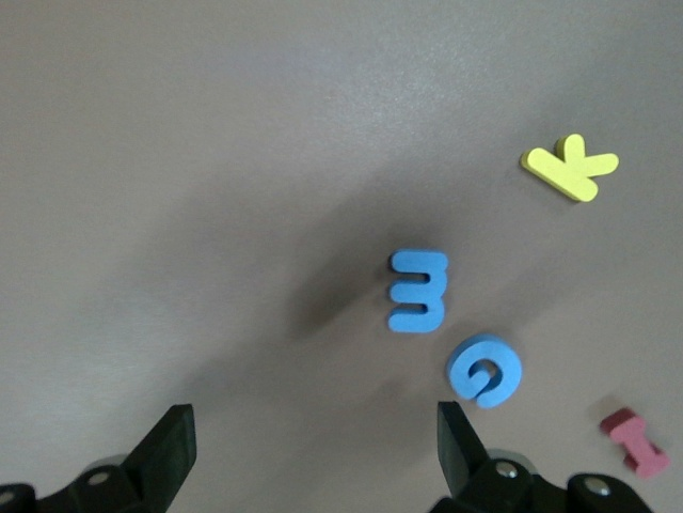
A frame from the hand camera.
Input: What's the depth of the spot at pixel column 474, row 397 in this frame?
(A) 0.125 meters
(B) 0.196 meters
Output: B
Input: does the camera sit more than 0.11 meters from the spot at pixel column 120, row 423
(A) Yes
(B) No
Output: A
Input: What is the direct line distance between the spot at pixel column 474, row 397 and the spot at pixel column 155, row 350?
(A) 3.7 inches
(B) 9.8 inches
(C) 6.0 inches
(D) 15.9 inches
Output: C
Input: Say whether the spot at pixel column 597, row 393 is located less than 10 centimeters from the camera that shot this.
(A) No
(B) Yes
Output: A
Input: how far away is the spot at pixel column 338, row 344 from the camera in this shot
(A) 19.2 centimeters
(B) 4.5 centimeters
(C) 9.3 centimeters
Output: A
